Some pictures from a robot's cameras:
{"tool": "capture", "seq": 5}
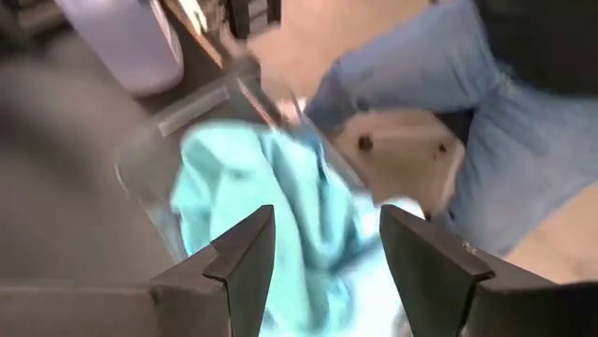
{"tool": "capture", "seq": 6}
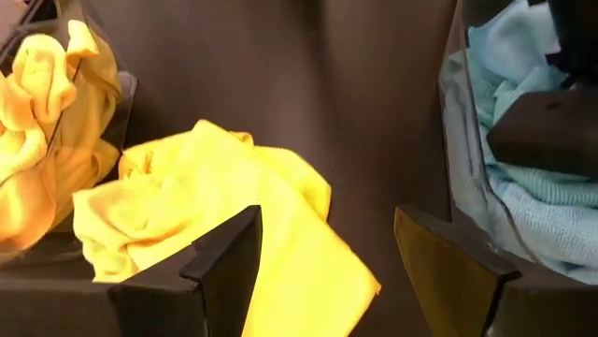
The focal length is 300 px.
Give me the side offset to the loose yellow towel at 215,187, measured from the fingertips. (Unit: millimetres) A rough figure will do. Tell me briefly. Maybe 81 mm left.
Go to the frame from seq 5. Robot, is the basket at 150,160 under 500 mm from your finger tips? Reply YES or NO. YES
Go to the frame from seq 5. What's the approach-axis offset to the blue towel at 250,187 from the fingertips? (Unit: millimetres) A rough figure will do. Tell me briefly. Around 117 mm to go.
